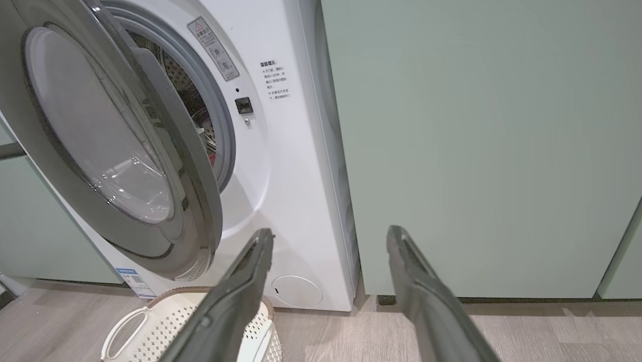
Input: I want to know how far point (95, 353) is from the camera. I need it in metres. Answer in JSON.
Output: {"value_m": 0.689}
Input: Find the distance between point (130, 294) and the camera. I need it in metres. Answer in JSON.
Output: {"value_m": 0.858}
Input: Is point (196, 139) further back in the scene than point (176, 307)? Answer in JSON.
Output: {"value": false}
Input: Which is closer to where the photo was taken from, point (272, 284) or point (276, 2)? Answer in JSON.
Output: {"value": "point (276, 2)"}
